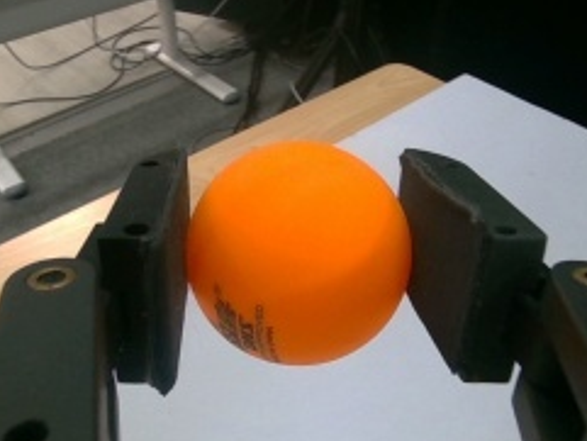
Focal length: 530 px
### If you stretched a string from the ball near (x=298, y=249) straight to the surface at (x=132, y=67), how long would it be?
About 2166 mm.

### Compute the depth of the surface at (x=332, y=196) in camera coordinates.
About 102 mm.

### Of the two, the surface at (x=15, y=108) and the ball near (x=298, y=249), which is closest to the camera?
The ball near (x=298, y=249).

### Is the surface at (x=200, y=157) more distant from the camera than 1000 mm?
No.

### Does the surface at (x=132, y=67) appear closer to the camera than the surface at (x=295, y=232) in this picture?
No.

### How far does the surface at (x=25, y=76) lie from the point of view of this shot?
About 1987 mm.

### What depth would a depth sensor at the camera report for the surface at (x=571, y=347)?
About 70 mm.

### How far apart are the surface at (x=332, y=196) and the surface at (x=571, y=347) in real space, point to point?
About 48 mm.

